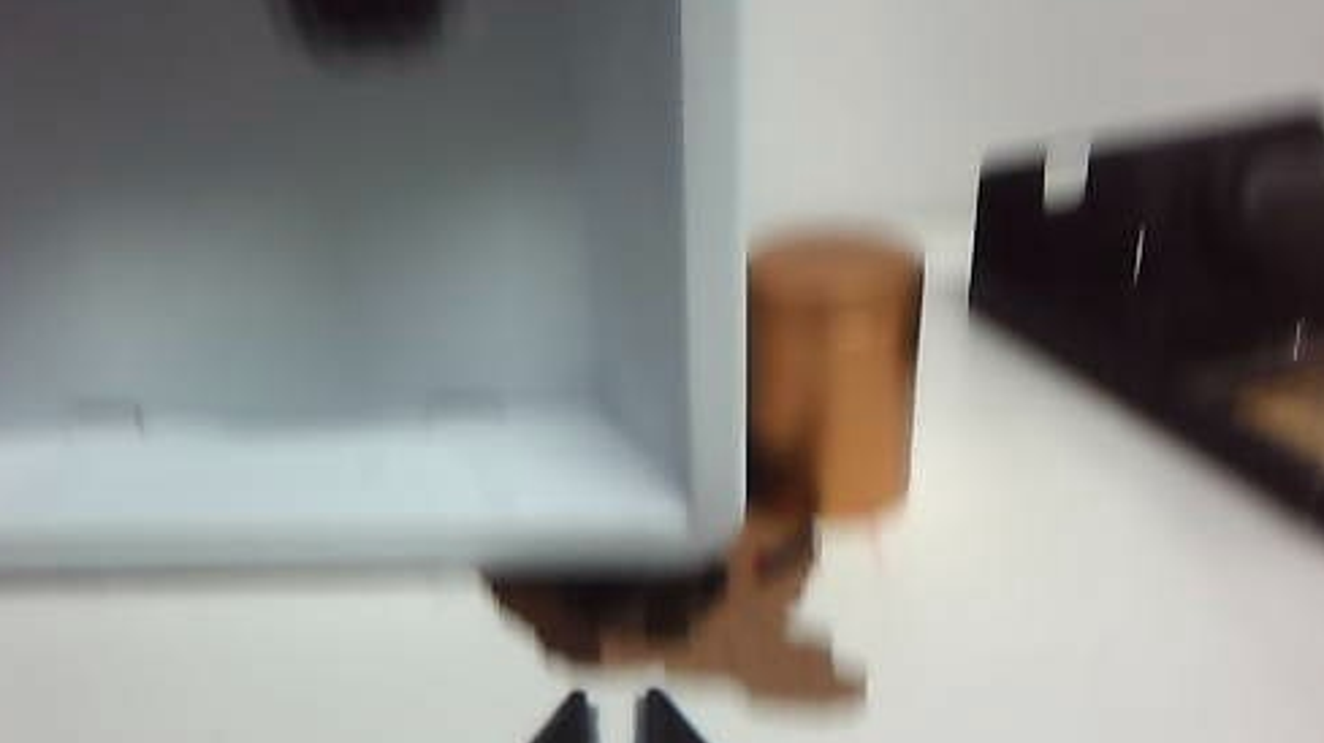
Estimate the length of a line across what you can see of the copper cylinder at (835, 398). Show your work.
Physical span ≈ 7.1 cm
Endpoints: (835, 234), (835, 516)
Span in pixels = 516 − 234 = 282 px
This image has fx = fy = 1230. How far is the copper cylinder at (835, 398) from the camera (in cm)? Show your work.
Distance = focal length × physical span / span in pixels = 1230 × 7.1 / 282 = 31.0 cm
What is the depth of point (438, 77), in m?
0.279
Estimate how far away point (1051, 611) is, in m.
0.278
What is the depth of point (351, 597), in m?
0.293
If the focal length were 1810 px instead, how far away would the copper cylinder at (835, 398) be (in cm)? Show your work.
Distance = focal length × physical span / span in pixels = 1810 × 7.1 / 282 = 45.6 cm
